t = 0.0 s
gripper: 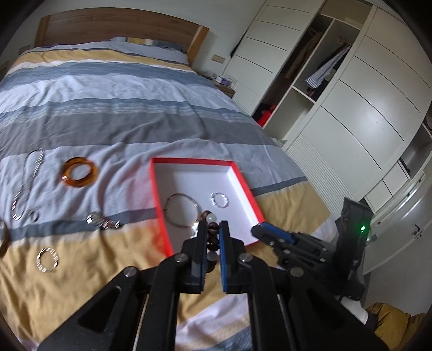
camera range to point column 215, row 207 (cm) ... 35
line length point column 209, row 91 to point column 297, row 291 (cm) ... 102
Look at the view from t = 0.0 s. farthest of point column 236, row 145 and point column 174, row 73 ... point column 174, row 73
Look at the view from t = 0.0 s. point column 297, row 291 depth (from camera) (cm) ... 5
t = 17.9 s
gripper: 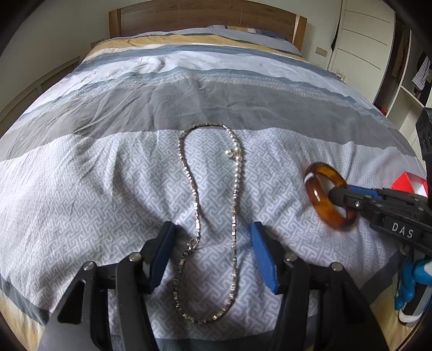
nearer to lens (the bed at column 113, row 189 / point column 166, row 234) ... point column 166, row 234
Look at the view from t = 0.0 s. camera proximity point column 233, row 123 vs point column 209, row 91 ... point column 233, row 123
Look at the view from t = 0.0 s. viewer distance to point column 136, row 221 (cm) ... 25
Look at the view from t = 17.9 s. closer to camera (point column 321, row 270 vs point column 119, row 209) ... point column 321, row 270
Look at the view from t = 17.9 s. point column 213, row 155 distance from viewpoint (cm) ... 14
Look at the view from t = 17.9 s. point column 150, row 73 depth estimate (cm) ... 30
